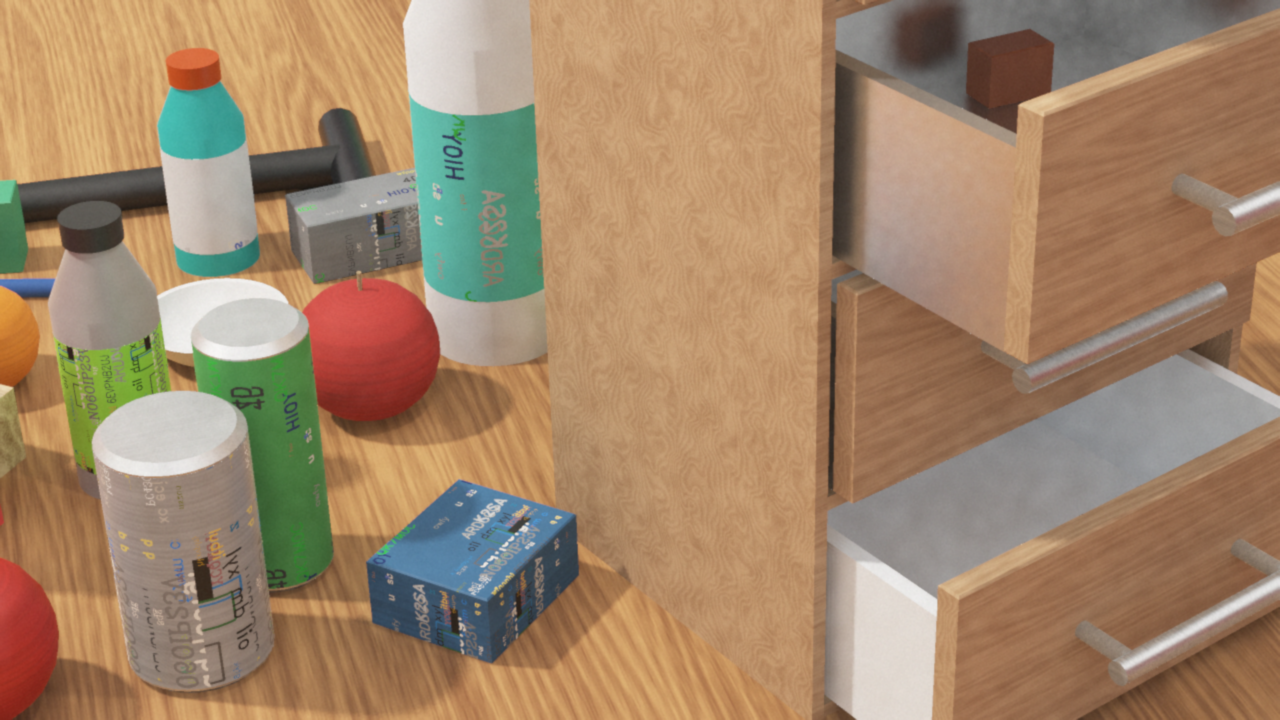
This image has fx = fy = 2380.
farther of the spot at column 1272, row 203 and the bottle at column 102, row 327 = bottle at column 102, row 327
the spot at column 506, row 339 to the can at column 281, row 426 depth separation (inches) = 8.5
straight-line distance the can at column 281, row 426 to the block at column 1009, row 68 (inches) = 14.2
camera-nearest of the spot at column 1140, row 323 and the spot at column 404, row 164 = spot at column 1140, row 323
sensor-to-block at column 1009, row 68 distance (inches) = 40.4
camera-to-spot at column 913, row 70 distance (inches) = 41.0
